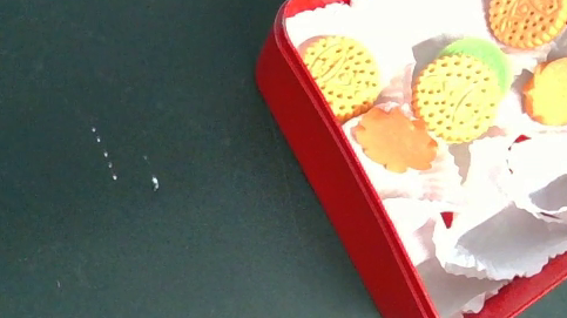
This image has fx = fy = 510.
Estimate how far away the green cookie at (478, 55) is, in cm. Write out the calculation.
True size: about 3.7 cm
Opposite edges: (454, 42), (510, 74)
Size in the image = sqrt((510 - 454)^2 + (74 - 42)^2) = 64 px
Distance from the camera = focal length * true size / size in the image = 510 * 3.7 / 64 = 29.5 cm
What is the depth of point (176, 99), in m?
0.272
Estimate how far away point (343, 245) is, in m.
0.284
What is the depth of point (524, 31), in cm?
30.0
